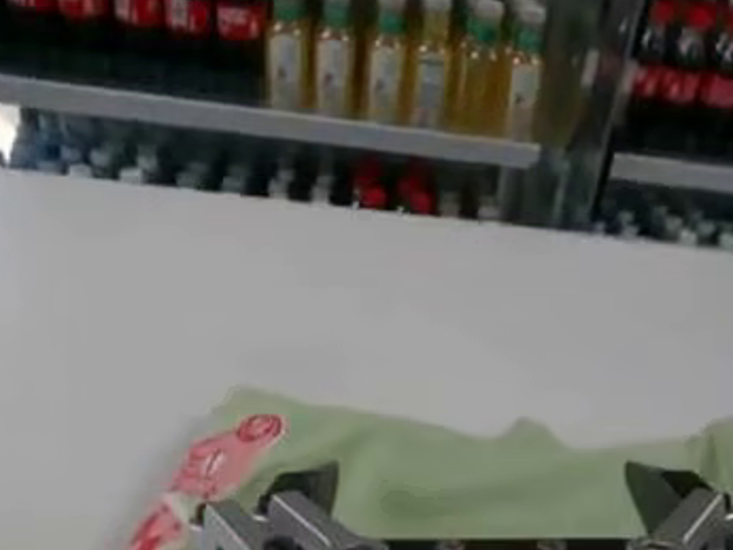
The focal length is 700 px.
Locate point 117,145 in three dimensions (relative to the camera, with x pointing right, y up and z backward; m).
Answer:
(-0.414, 0.216, -1.243)

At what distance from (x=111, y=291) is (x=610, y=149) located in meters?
0.769

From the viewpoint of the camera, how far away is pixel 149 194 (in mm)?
566

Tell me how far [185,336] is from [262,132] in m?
0.725

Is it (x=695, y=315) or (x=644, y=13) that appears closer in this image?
(x=695, y=315)

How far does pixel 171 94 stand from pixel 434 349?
78.6 centimetres

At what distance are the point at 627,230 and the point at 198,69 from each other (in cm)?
76.8

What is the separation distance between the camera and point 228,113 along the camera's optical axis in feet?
3.478

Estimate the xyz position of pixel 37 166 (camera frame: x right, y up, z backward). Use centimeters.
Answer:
(-52.9, 17.4, -120.6)

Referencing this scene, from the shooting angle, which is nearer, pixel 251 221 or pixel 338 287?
pixel 338 287

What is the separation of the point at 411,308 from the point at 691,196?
109.1cm

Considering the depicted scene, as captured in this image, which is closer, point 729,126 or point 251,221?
point 251,221

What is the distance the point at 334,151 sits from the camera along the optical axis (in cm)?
129.5

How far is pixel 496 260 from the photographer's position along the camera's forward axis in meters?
0.533

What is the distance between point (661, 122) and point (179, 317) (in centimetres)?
94.6

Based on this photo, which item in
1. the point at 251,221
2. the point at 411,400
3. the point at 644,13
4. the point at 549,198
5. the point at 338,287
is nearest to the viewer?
the point at 411,400

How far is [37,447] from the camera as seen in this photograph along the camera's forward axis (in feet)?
1.038

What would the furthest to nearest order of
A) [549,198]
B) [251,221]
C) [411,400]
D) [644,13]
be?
[549,198] > [644,13] > [251,221] > [411,400]

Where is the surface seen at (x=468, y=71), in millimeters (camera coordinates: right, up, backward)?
(158, 309, -1071)

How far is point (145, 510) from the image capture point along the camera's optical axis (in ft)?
0.951

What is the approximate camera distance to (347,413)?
334mm

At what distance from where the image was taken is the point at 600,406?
382 millimetres

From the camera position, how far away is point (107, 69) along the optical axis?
1072mm
